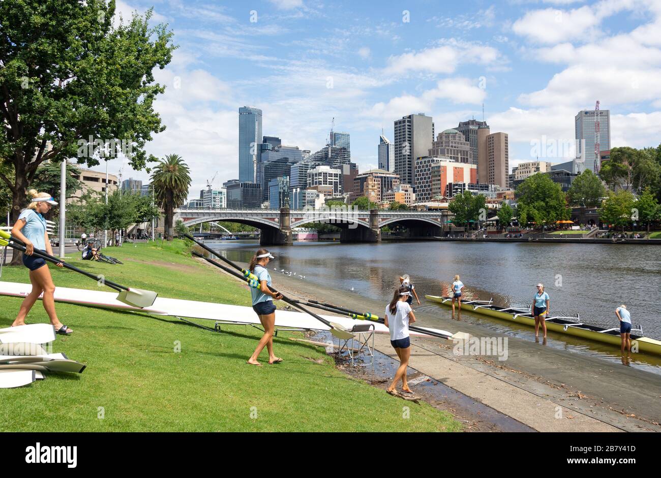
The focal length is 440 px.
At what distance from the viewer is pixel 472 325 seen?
23.4 metres

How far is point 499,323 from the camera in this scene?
24.3 metres

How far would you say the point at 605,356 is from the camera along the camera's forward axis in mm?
17484

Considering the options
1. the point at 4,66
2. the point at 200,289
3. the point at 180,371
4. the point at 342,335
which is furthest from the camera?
the point at 200,289

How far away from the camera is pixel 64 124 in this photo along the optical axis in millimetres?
19406

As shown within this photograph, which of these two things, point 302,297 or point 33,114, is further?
point 302,297

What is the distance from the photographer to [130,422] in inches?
232

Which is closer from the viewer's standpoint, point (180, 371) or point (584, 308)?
point (180, 371)

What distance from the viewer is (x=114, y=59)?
2025cm

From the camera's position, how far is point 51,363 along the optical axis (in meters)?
6.77

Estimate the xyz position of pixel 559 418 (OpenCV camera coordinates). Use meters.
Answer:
(4.93, 3.86, 9.55)

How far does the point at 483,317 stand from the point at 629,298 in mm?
13392

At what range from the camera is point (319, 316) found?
13.7m

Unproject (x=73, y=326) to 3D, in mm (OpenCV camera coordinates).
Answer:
(-5852, 1991, 10109)

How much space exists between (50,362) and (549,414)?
31.9ft

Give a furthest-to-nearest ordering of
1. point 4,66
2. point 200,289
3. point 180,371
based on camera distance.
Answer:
point 200,289
point 4,66
point 180,371

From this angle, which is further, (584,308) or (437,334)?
(584,308)

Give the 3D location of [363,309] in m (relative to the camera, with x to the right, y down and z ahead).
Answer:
(1.99, 4.20, 26.55)

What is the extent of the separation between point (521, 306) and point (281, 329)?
69.7 feet

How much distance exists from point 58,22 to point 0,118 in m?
5.01

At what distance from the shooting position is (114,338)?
9867 millimetres

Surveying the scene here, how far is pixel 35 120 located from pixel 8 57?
124 inches
